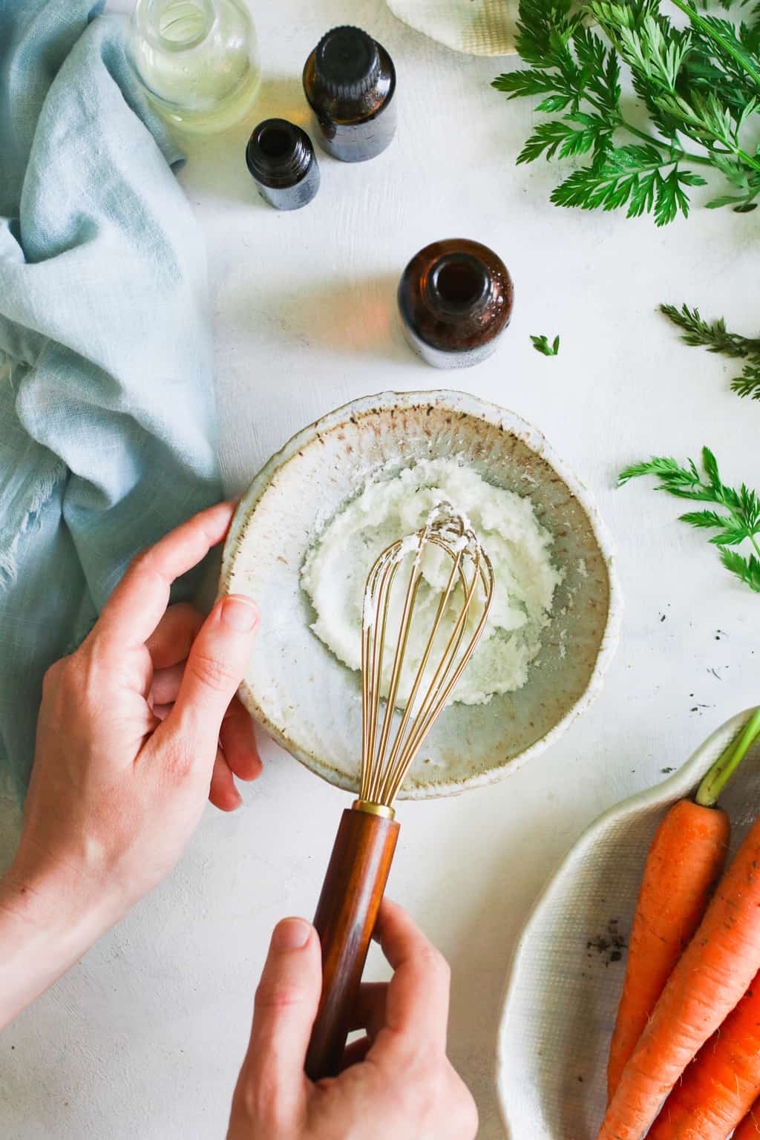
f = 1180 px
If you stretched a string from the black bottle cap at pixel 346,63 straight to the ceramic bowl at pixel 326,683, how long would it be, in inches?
I'd say 9.0 in.
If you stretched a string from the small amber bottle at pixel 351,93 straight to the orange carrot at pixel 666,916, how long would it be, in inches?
I'd say 12.7 in.
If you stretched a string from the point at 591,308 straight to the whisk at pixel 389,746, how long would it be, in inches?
I'd say 7.6 in.
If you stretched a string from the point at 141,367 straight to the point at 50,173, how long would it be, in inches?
I'd say 3.0 in.
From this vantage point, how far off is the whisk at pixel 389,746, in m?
Approximately 0.453 m.
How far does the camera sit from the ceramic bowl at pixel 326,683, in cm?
Roughly 45.9 cm.
